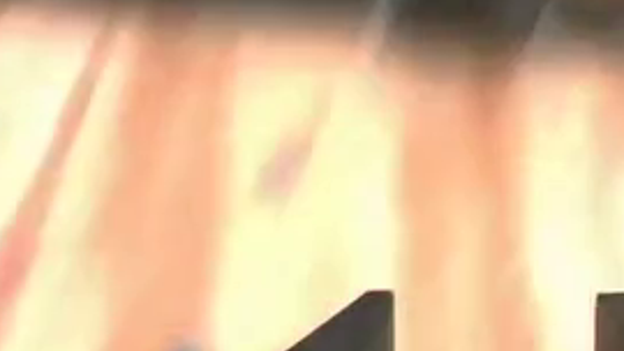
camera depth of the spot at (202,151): 0.43 m
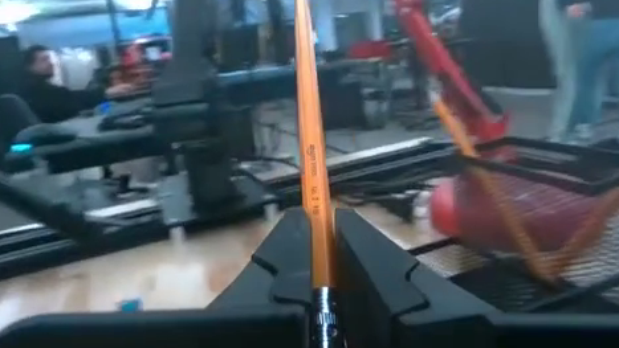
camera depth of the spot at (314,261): 0.08 m
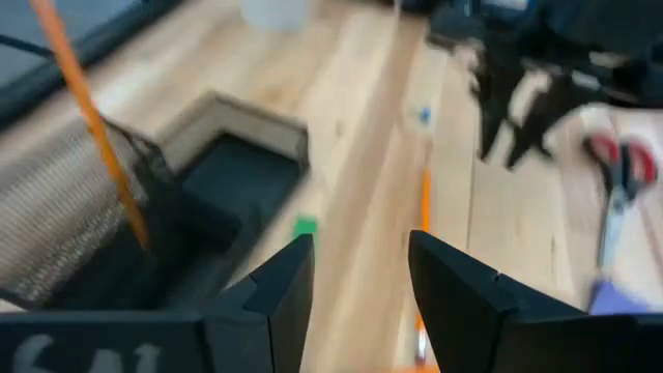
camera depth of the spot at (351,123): 0.37 m
